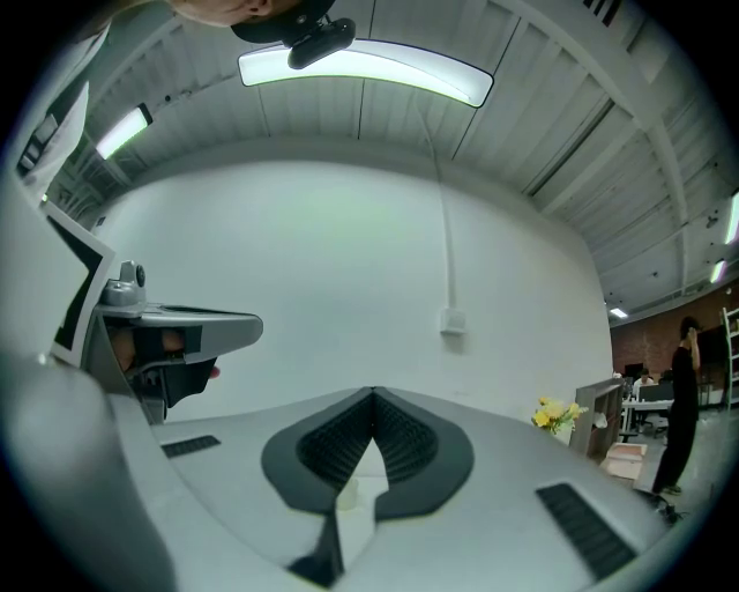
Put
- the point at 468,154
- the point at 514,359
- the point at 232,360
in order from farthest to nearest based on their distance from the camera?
the point at 468,154
the point at 514,359
the point at 232,360

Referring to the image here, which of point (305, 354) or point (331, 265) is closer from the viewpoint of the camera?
point (305, 354)

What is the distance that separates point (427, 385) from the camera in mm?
566

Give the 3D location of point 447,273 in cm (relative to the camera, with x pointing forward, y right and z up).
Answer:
(70.8, 32.0, 11.0)

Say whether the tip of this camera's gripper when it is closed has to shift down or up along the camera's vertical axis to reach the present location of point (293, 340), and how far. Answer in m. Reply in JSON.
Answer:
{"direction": "down", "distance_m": 0.090}

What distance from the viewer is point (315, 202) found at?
2.449 feet

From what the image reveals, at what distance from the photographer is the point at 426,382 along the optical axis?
56.9cm

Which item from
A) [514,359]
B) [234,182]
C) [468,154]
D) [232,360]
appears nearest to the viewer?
[232,360]

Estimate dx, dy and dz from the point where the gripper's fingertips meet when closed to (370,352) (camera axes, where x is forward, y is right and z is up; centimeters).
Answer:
(47.3, -0.3, -12.9)

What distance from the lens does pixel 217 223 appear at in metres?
0.66

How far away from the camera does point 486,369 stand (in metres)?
0.60

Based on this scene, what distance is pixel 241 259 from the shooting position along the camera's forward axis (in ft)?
2.04

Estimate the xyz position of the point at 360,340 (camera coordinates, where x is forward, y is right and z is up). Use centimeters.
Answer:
(58.7, -4.1, -14.3)

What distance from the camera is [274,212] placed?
2.322ft

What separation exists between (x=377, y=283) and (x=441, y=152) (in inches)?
46.69

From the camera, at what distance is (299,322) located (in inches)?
22.85

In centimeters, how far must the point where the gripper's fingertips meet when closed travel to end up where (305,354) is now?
51.4

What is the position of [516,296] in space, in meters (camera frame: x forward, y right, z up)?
(0.728, 0.724, 0.013)

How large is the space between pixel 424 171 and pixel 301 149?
808 millimetres

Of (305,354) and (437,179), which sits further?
(437,179)

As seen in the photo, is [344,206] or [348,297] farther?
[344,206]

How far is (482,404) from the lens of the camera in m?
0.56

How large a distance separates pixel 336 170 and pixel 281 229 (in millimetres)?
486

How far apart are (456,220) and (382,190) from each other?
0.42 meters

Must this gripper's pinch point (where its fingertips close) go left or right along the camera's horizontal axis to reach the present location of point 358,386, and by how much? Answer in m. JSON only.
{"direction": "left", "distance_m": 0.041}

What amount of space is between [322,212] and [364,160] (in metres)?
0.51

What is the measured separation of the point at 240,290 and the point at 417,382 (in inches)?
29.42
